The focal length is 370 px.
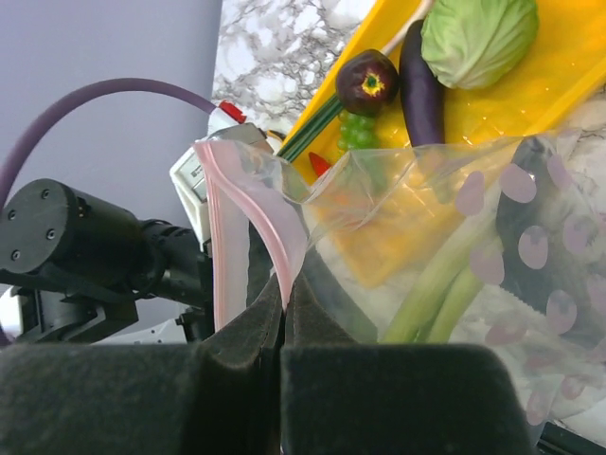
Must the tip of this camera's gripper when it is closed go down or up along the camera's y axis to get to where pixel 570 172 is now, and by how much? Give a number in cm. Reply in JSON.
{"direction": "up", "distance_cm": 7.2}

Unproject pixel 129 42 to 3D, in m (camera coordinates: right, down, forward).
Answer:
(-0.339, -0.361, 0.708)

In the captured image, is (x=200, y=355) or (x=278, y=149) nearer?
(x=200, y=355)

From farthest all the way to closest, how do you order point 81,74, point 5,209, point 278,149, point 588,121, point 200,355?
point 81,74, point 278,149, point 588,121, point 5,209, point 200,355

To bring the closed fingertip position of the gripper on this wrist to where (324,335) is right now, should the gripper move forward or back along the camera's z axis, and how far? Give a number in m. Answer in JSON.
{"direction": "back", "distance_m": 0.066}

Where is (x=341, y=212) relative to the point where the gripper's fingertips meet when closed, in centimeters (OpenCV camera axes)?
(2.4, -2.8, 4.1)

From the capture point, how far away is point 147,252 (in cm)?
25.3

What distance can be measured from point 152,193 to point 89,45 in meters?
0.294

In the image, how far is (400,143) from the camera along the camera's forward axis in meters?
0.471

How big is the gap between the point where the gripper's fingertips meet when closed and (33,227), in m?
0.161

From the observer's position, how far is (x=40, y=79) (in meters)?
0.622

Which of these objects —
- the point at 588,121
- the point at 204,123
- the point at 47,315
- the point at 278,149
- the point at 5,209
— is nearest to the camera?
the point at 5,209

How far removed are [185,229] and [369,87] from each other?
252 millimetres

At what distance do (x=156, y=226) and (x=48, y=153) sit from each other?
1.717 feet

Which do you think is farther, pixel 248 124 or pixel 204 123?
pixel 204 123

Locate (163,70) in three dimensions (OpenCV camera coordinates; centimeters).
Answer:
(-29.4, -32.8, 76.3)

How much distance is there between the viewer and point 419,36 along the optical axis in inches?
15.97

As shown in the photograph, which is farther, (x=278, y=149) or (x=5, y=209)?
(x=278, y=149)

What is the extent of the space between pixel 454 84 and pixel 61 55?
0.650m

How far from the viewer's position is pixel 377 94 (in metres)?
0.401

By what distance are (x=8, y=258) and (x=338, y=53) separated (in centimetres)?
48.7

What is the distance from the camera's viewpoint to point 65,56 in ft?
2.106

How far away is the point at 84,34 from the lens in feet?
2.151

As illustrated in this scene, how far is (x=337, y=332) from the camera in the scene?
0.085m

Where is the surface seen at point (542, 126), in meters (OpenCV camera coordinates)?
(0.207, -0.090, 0.322)

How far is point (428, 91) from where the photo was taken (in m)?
0.399

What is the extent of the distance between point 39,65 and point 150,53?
198 mm
